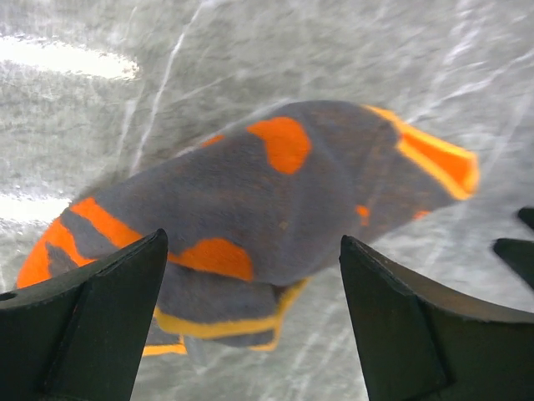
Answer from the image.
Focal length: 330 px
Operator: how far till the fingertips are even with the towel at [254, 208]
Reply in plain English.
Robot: The fingertips would come level with the towel at [254, 208] after a forward move of 1.4in.
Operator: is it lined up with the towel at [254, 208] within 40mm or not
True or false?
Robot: True
